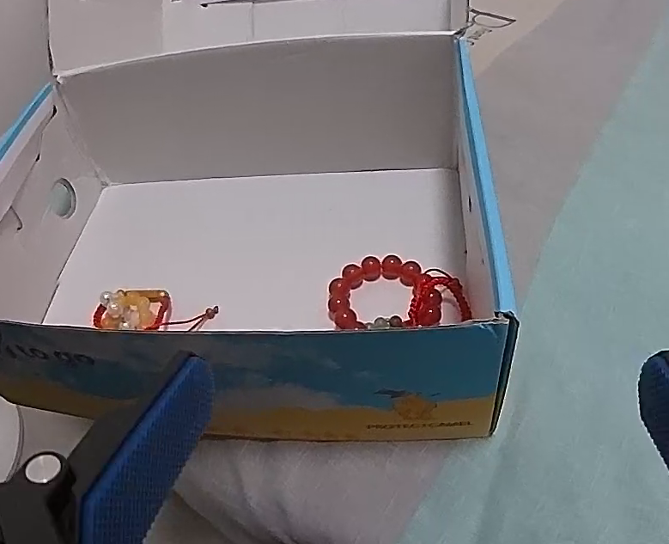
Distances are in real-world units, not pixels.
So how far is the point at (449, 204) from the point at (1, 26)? 96.3cm
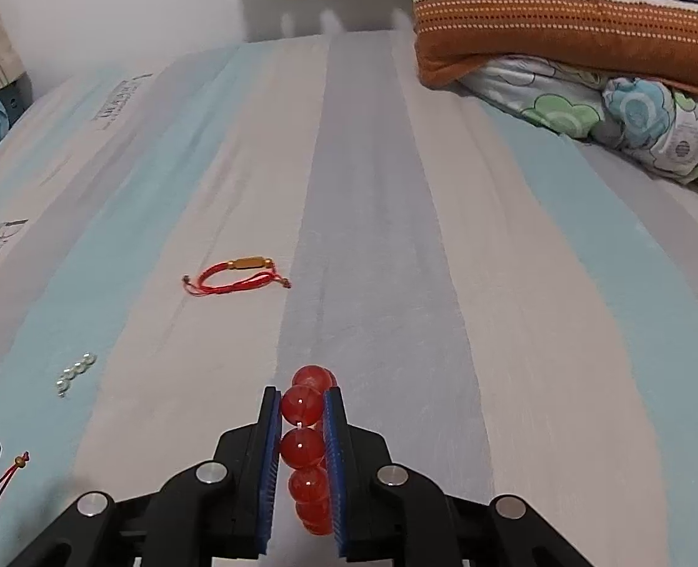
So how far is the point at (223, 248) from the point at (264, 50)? 72.9cm
